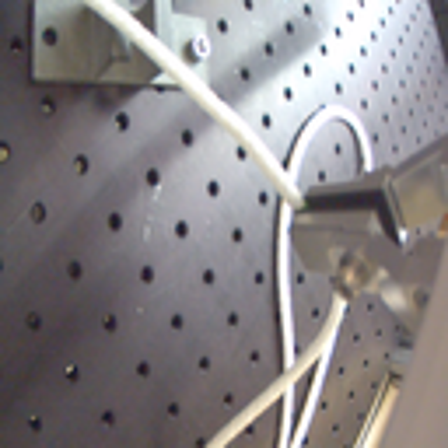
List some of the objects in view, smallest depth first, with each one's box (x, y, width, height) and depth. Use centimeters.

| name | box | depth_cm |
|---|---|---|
| metal bracket | [32, 0, 174, 88] | 14.1 |
| silver screw | [189, 35, 21, 28] | 17.7 |
| white cable | [276, 105, 98, 343] | 24.2 |

